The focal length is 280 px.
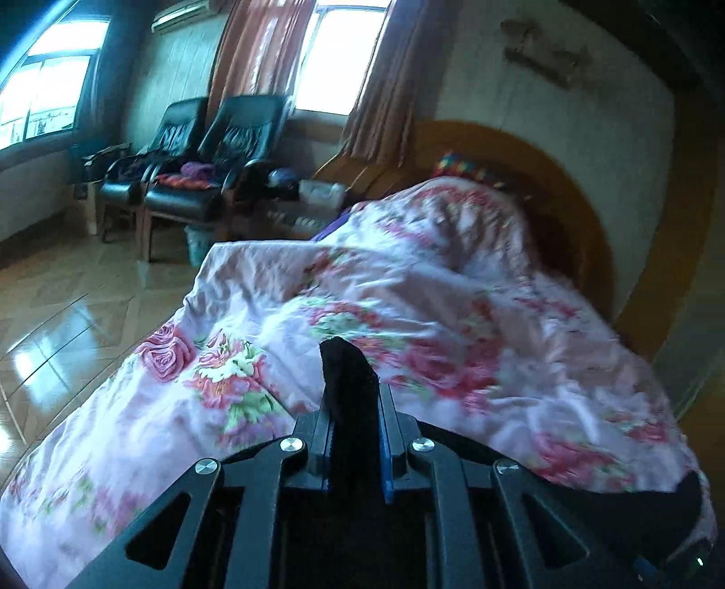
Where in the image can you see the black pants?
(346, 376)

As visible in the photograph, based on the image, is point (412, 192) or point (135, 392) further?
point (412, 192)

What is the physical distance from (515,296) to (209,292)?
2.411 feet

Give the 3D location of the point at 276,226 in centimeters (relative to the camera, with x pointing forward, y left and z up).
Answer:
(148.6, 46.0, 51.0)

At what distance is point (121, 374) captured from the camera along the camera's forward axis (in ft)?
0.750

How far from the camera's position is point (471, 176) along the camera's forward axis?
1216mm

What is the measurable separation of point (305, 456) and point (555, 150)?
1.951 metres

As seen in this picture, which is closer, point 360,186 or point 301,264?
point 301,264

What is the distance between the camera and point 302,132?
1.467 meters

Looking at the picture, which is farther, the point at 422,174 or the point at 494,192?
the point at 422,174

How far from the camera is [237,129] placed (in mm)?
1385

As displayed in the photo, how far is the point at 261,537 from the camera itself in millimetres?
41

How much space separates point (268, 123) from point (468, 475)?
1.863 m

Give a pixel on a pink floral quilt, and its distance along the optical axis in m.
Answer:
[408,308], 0.396 m

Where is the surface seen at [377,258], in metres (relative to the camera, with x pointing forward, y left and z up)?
(0.461, -0.034, 0.098)

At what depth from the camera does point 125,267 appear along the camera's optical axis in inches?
49.54

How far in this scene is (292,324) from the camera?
31.2 centimetres

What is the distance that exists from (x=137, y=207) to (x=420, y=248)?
164.9 centimetres

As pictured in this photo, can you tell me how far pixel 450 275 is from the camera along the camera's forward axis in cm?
48.8
